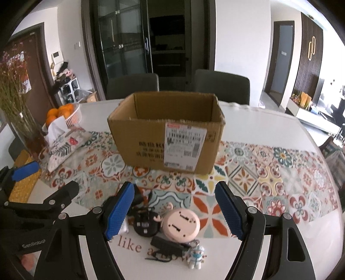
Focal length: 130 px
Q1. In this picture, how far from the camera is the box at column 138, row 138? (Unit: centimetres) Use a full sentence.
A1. The box at column 138, row 138 has a depth from the camera of 26.8cm.

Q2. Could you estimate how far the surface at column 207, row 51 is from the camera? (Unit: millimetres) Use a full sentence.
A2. Relative to the camera, the surface at column 207, row 51 sits at a depth of 1169mm.

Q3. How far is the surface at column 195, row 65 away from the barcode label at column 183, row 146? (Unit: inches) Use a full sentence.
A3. In the real scene, the surface at column 195, row 65 and the barcode label at column 183, row 146 are separated by 59.2in, point to point.

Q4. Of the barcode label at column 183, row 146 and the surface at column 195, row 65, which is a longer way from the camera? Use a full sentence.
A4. Ranking the barcode label at column 183, row 146 and the surface at column 195, row 65 by depth, the farther comes out as the surface at column 195, row 65.

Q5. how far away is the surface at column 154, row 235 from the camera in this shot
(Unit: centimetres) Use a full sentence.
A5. The surface at column 154, row 235 appears at a camera distance of 20.9cm.

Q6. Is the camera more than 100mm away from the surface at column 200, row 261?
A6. yes

